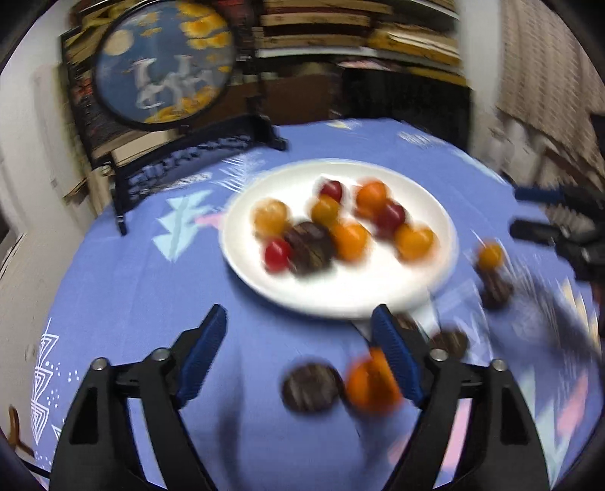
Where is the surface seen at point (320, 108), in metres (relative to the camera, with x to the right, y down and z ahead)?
(0.114, -0.740, 1.064)

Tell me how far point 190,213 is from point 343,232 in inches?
9.39

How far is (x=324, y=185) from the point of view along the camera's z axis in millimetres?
267

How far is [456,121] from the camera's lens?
1098 millimetres

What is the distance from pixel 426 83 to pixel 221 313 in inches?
57.62

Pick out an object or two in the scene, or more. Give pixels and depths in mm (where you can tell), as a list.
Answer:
- orange fruit [373, 385]: 116 mm
- loose dark fruit [312, 387]: 128 mm
- black stand [163, 64]
- white plate [378, 295]

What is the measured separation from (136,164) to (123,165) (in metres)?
0.028

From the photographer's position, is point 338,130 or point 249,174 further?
point 338,130

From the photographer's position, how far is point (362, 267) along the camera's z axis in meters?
0.219

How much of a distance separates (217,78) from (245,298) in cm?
43.0

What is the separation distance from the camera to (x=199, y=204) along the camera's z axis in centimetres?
34.0

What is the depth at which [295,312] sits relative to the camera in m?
0.196

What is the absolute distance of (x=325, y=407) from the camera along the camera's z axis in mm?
122

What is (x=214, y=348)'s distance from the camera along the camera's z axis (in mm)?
94

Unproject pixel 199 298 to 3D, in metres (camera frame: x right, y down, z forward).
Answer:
(-0.099, 0.050, 0.213)

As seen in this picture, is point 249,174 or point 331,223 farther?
point 249,174

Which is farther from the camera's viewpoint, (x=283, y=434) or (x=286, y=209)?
(x=286, y=209)

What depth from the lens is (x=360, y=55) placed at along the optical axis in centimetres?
91.9
